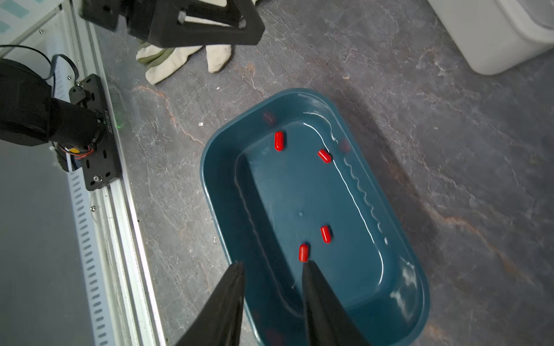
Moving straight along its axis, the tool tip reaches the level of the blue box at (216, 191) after 130mm.
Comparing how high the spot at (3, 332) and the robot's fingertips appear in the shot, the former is lower.
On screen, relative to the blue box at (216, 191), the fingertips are lower.
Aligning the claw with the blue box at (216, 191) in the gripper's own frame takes 69mm to the left and 38mm down.
